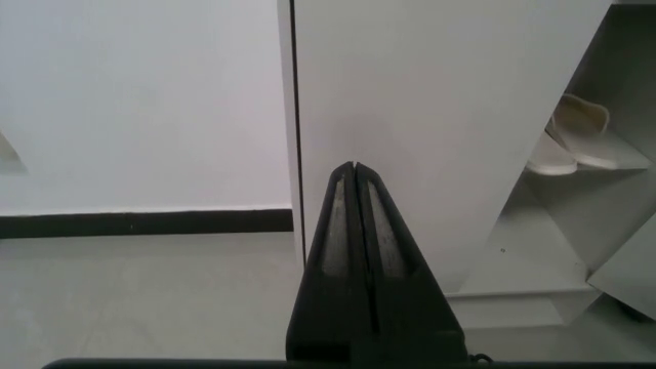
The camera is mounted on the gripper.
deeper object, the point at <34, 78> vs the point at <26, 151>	The point at <26, 151>.
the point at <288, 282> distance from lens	0.631 m.
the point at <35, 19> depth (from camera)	0.435 m.
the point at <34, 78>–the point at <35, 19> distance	0.090 m.
